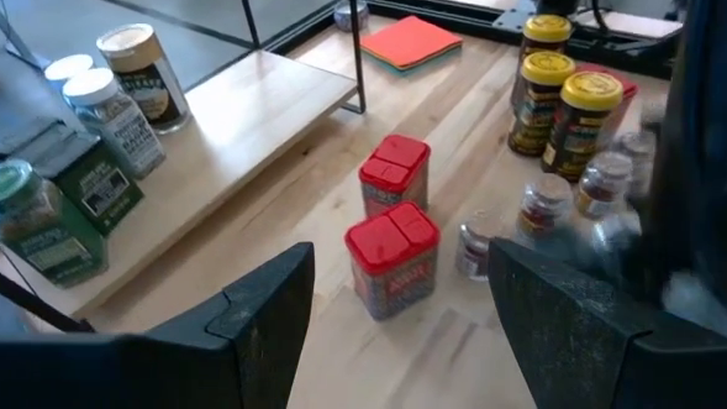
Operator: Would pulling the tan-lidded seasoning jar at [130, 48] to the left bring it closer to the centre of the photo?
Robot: No.
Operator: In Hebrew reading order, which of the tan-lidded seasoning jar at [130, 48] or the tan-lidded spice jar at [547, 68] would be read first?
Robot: The tan-lidded spice jar.
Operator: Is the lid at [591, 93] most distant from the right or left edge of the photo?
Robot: Left.
